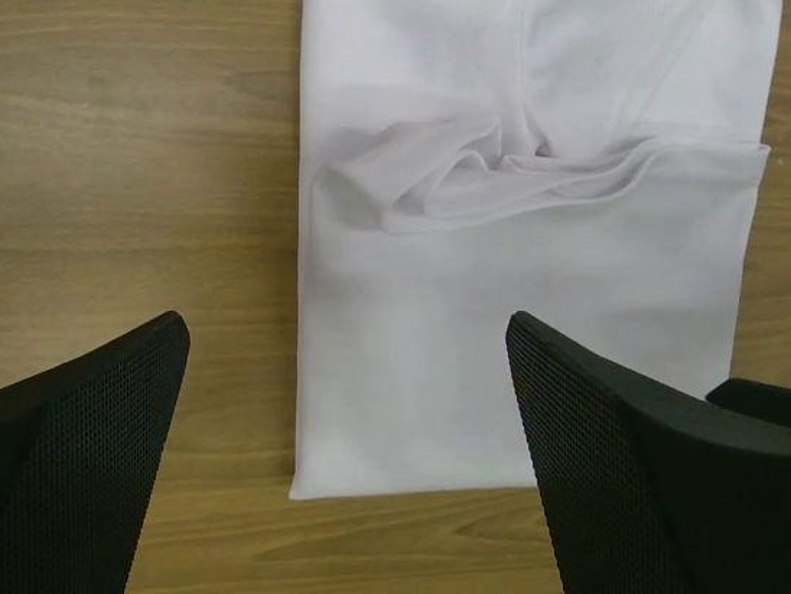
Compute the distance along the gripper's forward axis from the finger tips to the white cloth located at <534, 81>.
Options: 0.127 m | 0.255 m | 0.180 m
0.127 m
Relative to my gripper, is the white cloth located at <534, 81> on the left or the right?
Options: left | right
right
